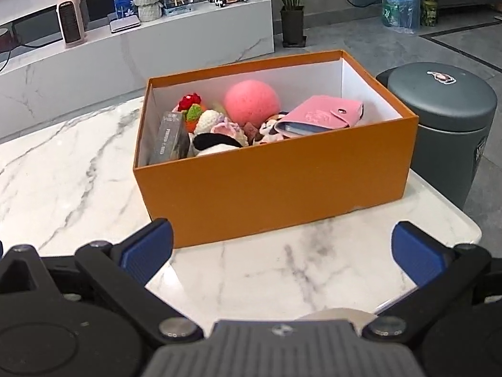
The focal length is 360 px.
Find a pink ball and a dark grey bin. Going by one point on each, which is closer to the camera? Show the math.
Pink ball: at (252, 99), depth ≈ 47.9 cm
Dark grey bin: at (447, 122), depth ≈ 62.2 cm
Comparison: 47.9 < 62.2
Answer: pink ball
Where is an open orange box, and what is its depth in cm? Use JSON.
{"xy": [281, 182], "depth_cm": 35.7}
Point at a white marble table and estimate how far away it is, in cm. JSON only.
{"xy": [28, 179], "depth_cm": 48.0}
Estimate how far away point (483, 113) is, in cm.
61.9
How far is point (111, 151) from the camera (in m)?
0.54
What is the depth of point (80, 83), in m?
1.48
